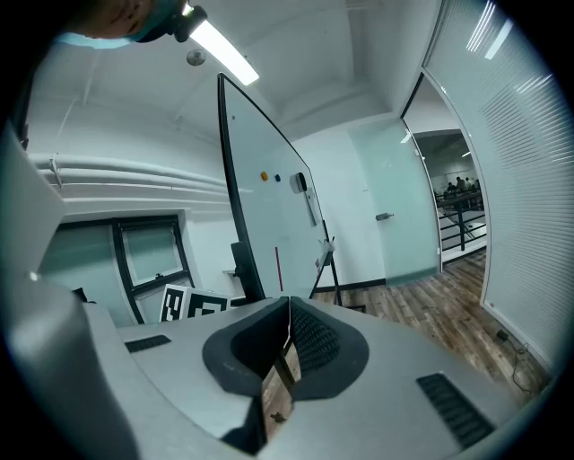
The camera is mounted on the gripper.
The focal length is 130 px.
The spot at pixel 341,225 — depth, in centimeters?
187.2 centimeters
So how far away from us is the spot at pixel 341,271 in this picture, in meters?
1.945 meters
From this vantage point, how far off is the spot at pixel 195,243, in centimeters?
173.6 centimeters
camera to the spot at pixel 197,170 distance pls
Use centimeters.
190.0 centimeters
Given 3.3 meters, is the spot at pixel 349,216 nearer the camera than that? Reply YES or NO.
YES
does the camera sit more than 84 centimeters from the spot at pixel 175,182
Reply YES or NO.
YES
